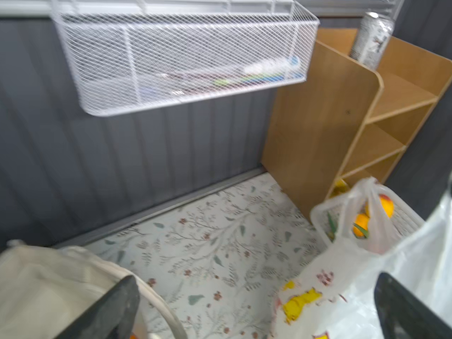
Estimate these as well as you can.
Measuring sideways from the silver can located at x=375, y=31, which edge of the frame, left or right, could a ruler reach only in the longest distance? left
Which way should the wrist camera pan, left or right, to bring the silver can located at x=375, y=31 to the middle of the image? right
